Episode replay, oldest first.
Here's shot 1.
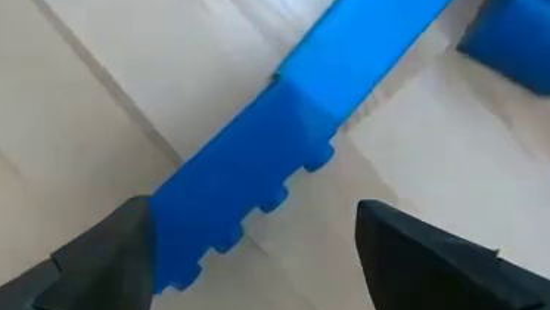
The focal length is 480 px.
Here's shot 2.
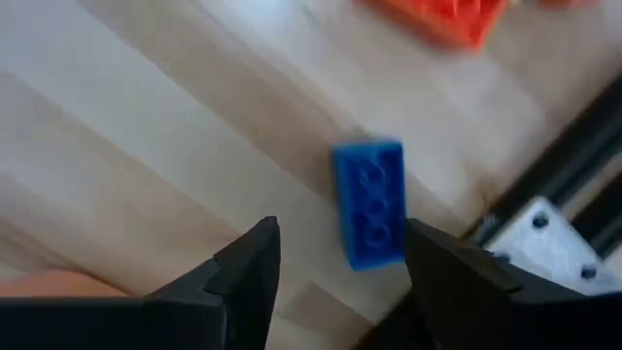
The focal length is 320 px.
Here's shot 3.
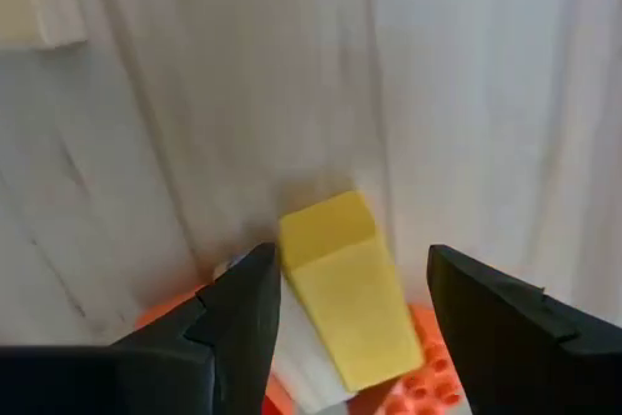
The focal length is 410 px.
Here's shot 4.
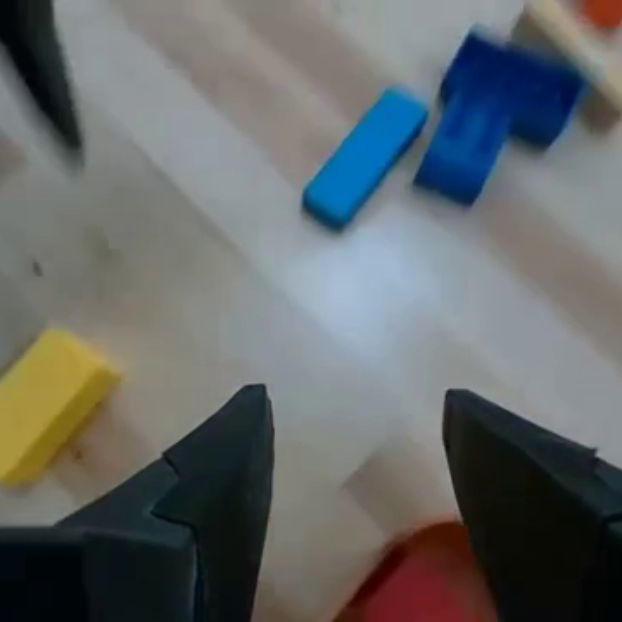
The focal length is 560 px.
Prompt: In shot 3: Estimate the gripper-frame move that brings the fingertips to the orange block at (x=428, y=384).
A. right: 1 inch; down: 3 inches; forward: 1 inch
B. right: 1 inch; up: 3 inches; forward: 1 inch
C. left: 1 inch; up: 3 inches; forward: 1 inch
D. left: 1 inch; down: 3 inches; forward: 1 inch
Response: A.

